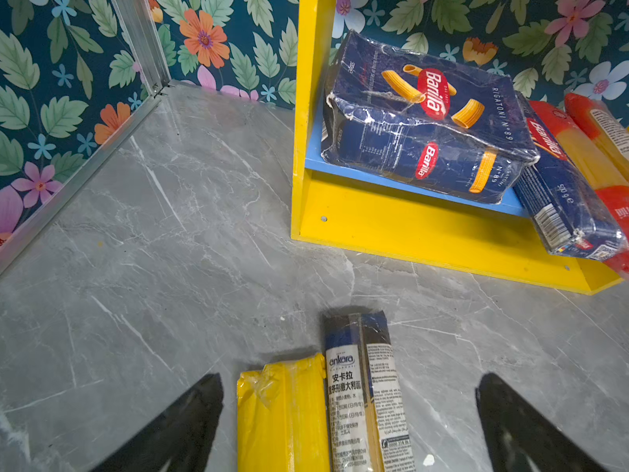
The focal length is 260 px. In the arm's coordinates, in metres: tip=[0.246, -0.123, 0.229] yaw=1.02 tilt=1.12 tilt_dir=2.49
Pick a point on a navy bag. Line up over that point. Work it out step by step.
Navy bag: at (358, 388)
Spot straight below the gripper: (304, 429)
Offset right in the picture ≈ 0.051 m
Offset up in the picture ≈ 0.031 m
Picture right, in the arm's axes = (cos(yaw), sin(yaw)) = (cos(1.02), sin(1.02)) = (0.523, 0.852)
Picture up, in the arm's axes = (-sin(yaw), cos(yaw)) = (-0.852, 0.523)
Move = offset right × picture right + offset up × picture up = 0.051 × (0.523, 0.852) + 0.031 × (-0.852, 0.523) = (0.000, 0.060) m
Target = tip + move = (0.246, -0.123) + (0.000, 0.060) = (0.246, -0.063) m
Length of the move = √(0.000² + 0.060²) = 0.060 m
Already lined up (within 0.02 m)? 0.060 ≥ 0.02, so no
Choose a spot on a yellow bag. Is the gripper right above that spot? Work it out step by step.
Yellow bag: at (282, 417)
Spot straight below the gripper: (304, 429)
Offset right in the picture ≈ -0.021 m
Offset up in the picture ≈ 0.008 m
Picture right, in the arm's axes = (cos(yaw), sin(yaw)) = (cos(1.02), sin(1.02)) = (0.523, 0.852)
Picture up, in the arm's axes = (-sin(yaw), cos(yaw)) = (-0.852, 0.523)
Move = offset right × picture right + offset up × picture up = -0.021 × (0.523, 0.852) + 0.008 × (-0.852, 0.523) = (-0.018, -0.014) m
Target = tip + move = (0.246, -0.123) + (-0.018, -0.014) = (0.228, -0.137) m
Length of the move = √((-0.018)² + (-0.014)²) = 0.023 m
Lined up (within 0.02 m)? 0.023 ≥ 0.02, so no
